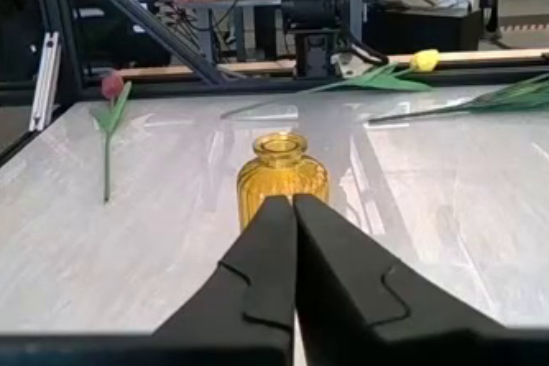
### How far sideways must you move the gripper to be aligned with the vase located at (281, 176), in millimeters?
From here, 24 millimeters to the right.

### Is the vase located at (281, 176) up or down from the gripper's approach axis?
Move the gripper down.

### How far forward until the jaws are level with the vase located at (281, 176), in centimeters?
22.1 centimeters in the pointing direction.

